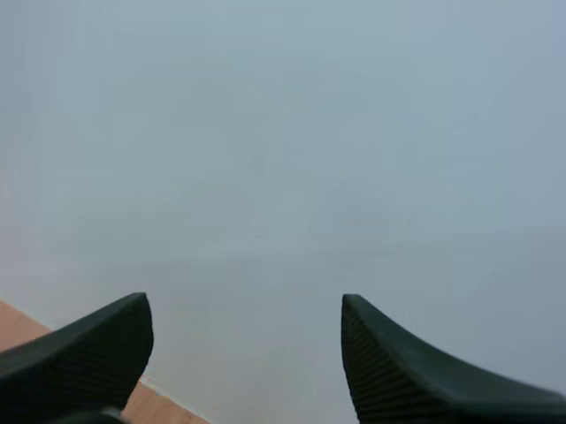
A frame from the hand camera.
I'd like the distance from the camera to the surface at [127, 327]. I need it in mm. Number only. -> 98
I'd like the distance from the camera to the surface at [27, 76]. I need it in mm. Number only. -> 237
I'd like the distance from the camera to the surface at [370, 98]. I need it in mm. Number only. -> 172
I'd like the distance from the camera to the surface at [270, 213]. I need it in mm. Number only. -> 225
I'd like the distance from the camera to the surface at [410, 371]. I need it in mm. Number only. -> 65
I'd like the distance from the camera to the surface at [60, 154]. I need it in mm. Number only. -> 264
